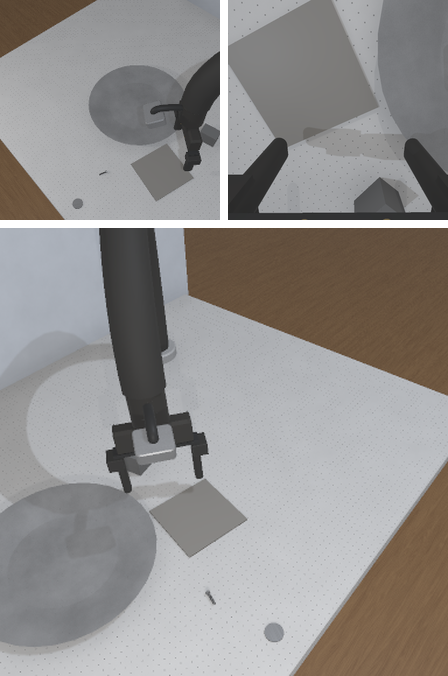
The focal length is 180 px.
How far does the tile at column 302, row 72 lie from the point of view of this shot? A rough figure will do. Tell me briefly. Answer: 0.16m, roughly.
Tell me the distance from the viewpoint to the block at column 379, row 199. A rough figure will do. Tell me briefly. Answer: It's about 0.17m away.
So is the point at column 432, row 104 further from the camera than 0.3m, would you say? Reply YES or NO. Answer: NO.
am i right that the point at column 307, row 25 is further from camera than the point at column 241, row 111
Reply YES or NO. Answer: NO.
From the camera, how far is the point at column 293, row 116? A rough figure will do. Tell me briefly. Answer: About 0.18m from the camera.
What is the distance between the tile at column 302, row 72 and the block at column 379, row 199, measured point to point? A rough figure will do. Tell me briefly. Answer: 0.14m or so.
